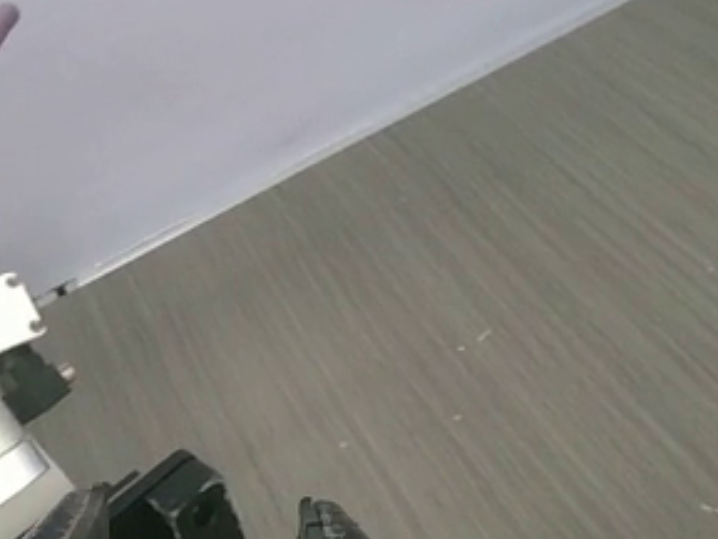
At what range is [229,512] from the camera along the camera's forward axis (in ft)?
0.901

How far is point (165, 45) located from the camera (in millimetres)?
780

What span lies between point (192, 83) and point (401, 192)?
0.195 m

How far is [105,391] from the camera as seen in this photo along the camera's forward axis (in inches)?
27.43

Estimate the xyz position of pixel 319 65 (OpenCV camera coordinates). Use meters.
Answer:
(-0.037, -0.169, 0.851)

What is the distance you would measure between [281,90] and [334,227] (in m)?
0.156

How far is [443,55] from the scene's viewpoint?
0.901m

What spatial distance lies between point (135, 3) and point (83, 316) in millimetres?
242

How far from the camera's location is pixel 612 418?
0.589m

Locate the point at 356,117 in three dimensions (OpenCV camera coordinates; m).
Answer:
(-0.006, -0.133, 0.899)

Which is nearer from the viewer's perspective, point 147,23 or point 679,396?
point 679,396

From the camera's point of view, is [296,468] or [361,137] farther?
[361,137]

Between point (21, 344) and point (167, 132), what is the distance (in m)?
0.609

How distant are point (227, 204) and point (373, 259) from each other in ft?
0.546

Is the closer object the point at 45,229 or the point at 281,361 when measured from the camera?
the point at 281,361

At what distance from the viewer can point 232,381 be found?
67.5 cm

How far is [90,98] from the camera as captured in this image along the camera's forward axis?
775 mm

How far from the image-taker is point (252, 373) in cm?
67.6

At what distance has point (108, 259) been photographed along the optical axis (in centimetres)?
86.1

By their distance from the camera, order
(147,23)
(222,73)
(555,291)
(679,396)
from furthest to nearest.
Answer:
(222,73) > (147,23) > (555,291) > (679,396)

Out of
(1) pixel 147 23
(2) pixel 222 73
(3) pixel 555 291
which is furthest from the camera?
(2) pixel 222 73

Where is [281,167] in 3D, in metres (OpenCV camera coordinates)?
(-0.071, -0.089, 0.880)

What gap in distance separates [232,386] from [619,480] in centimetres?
26.3
